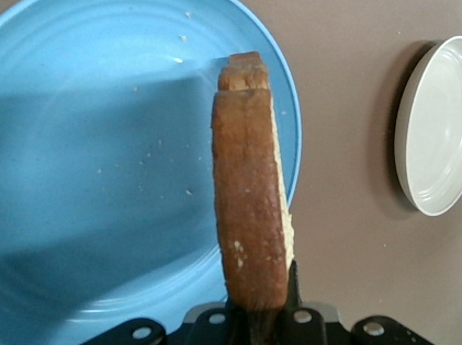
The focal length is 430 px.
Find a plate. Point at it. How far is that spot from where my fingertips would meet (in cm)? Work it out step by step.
Where the fingertips would meet: pixel (267, 284), depth: about 16.4 cm
Plate: pixel (440, 124), depth: about 48.9 cm
Forward = object depth - fingertip depth = 48.9 - 16.4 = 32.5 cm
Right of the fingertips: about 17.9 cm
Down from the fingertips: about -6.2 cm
Straight-line distance = sqrt(forward^2 + right^2 + down^2) = sqrt(32.5^2 + 17.9^2 + (-6.2)^2) = 37.6 cm
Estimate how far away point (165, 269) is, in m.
0.241
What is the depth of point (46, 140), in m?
0.188
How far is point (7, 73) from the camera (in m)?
0.173
